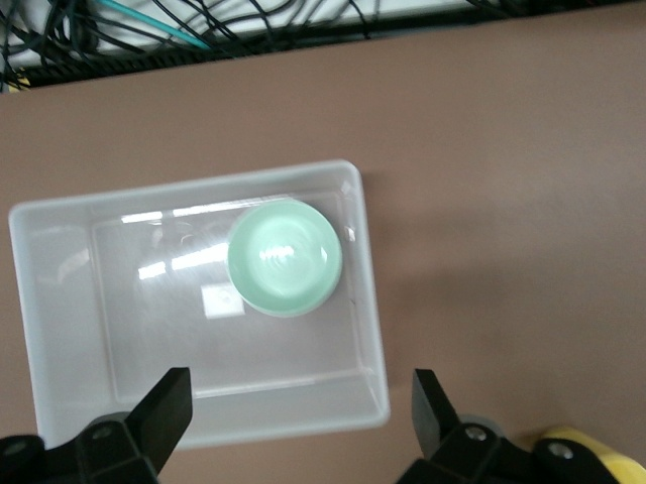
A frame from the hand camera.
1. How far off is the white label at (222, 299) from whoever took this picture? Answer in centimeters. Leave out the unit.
44.4
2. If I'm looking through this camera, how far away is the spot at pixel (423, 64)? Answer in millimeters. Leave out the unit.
441
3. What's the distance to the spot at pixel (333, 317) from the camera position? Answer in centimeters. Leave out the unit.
44.4
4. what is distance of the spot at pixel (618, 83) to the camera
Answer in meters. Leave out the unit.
0.440
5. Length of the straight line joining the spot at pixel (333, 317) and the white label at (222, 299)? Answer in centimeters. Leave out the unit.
12.7
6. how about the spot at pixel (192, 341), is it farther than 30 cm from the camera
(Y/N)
Y
